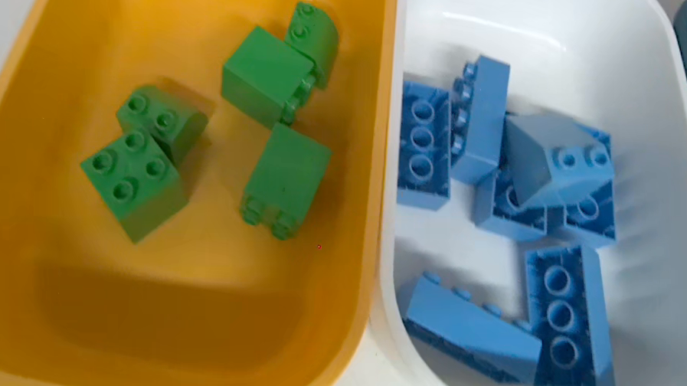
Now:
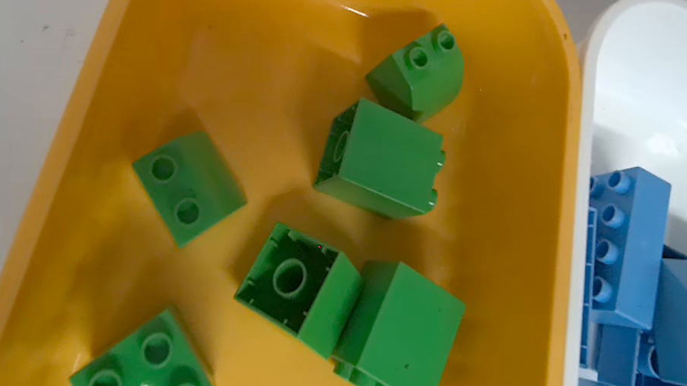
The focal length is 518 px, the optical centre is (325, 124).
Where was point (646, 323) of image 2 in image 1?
[493, 161]
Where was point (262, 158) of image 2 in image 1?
[187, 86]
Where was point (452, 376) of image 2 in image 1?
[337, 214]
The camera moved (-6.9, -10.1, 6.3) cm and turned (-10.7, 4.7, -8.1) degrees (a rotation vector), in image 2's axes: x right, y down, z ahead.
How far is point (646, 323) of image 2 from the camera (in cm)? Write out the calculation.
In image 1: (493, 161)
Lens distortion: small, but non-square pixels can throw off triangulation
Depth ≈ 21.7 cm
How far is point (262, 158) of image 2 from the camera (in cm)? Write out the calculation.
In image 1: (187, 86)
Lens distortion: small
With the camera's turn undone = (187, 86) rotated by (10.7, -4.7, 8.1) degrees = (149, -40)
Disparity in y = -40 − 158 = -198 px
Pixels from centre = -40 − 124 = -164 px
Depth = (focal length × move down − pixels from centre × move ahead) ÷ disparity = (518 × (-10.1) − (-164) × 6.3) ÷ (-198) = (-5231.8 − (-1033.2)) ÷ (-198) = -4198.6 ÷ (-198) = 21.2 cm
